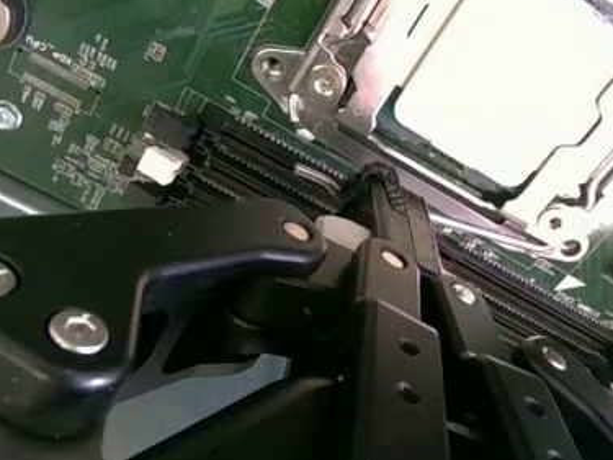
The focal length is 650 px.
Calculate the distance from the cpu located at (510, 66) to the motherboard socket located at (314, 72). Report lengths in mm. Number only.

45

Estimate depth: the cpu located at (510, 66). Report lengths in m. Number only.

0.147

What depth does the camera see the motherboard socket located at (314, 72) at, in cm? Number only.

15.3

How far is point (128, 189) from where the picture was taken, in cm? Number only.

15.8

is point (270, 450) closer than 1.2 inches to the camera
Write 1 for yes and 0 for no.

0

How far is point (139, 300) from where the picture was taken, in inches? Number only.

3.3

